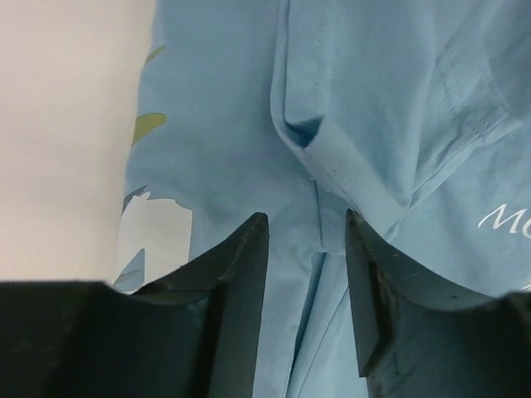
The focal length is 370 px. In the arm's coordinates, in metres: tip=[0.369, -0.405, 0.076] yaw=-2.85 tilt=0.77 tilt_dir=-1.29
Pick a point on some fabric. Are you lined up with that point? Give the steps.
Fabric: at (401, 87)
Going straight down, the gripper lands at: (305, 203)
Error right in the image ≈ 0.046 m
Error up in the image ≈ 0.057 m
Image right, in the arm's axes = (cos(yaw), sin(yaw)) = (cos(-2.85), sin(-2.85)) = (-0.958, -0.287)
Image up, in the arm's axes = (-sin(yaw), cos(yaw)) = (0.287, -0.958)
Move = error right · image right + error up · image up = 0.046 · (-0.958, -0.287) + 0.057 · (0.287, -0.958) = (-0.028, -0.068) m
Target = tip + move = (0.369, -0.405) + (-0.028, -0.068) = (0.341, -0.473) m
Length of the move = √((-0.028)² + (-0.068)²) = 0.074 m
Lined up (within 0.02 m)? 0.074 ≥ 0.02, so no
